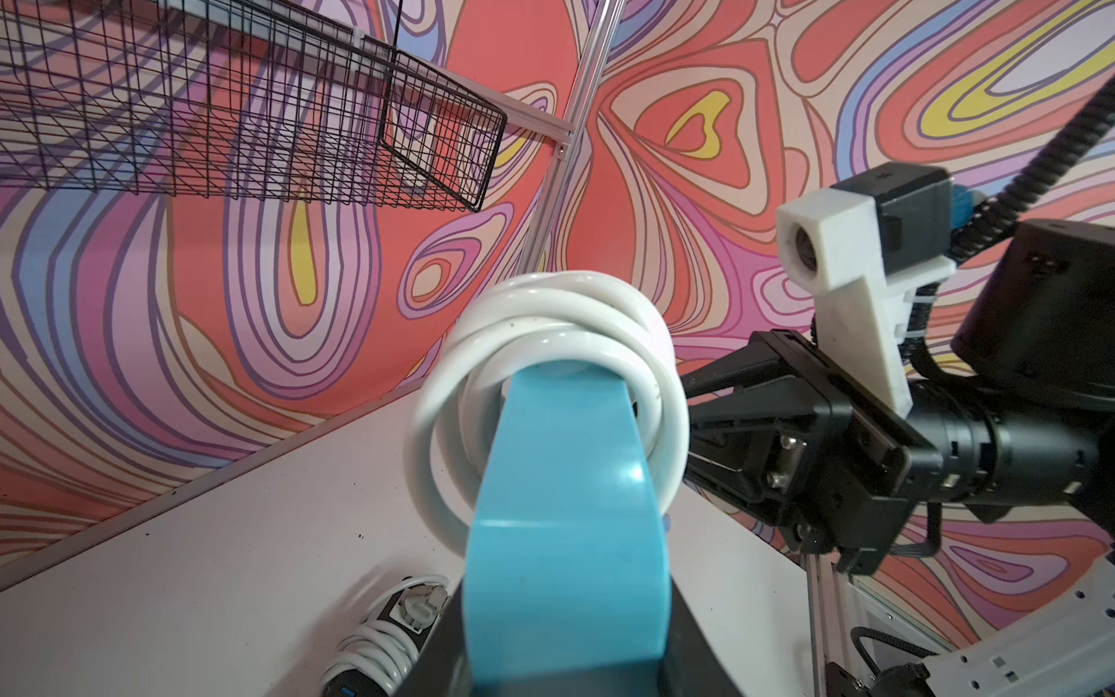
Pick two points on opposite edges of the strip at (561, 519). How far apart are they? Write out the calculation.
True size ≈ 3.0 cm
Edge pixels: (469, 529), (658, 510)
Apparent size = √((658 − 469)² + (529 − 510)²) = 190 px
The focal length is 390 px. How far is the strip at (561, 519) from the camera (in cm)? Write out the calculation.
Depth = focal length × true size / apparent size = 390 × 3.0 / 190 = 6.2 cm
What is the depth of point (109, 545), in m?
0.367
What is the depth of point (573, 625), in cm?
5.8
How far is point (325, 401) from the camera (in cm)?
57.6
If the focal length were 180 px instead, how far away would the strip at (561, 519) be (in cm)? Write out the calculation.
Depth = focal length × true size / apparent size = 180 × 3.0 / 190 = 2.8 cm
